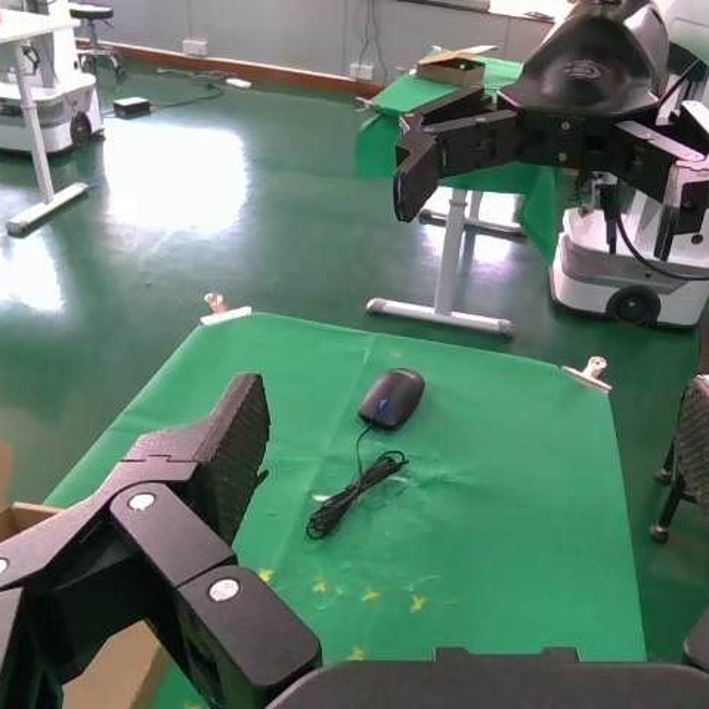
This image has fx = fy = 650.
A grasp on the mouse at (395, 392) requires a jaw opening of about 60 mm.
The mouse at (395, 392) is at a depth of 800 mm.
